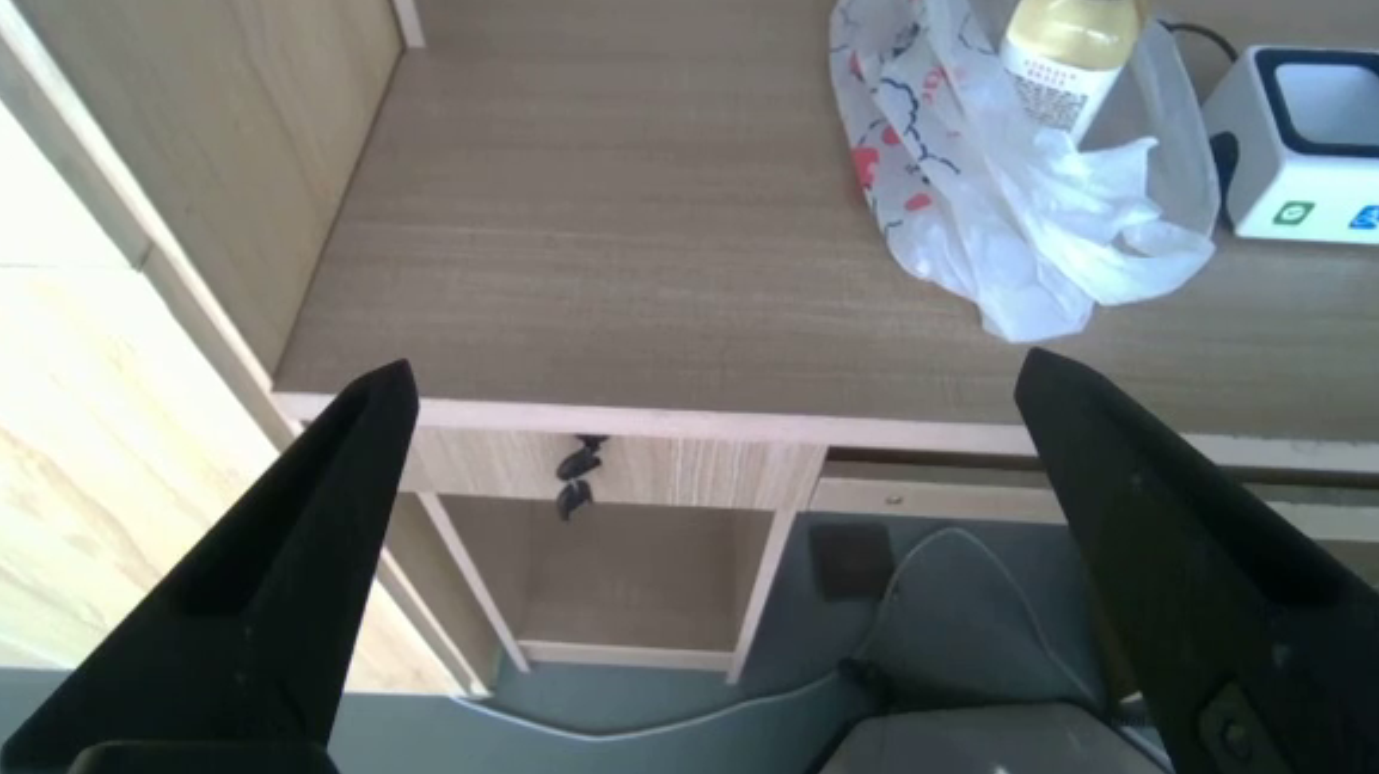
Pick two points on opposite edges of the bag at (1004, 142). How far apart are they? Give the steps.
Actual size: about 21.7 cm
Opposite edges: (858, 181), (1193, 92)
Size in pixels = sqrt((1193 - 858)^2 + (181 - 92)^2) = 347 px
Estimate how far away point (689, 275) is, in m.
0.469
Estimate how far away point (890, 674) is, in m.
1.018
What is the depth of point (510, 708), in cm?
100.4
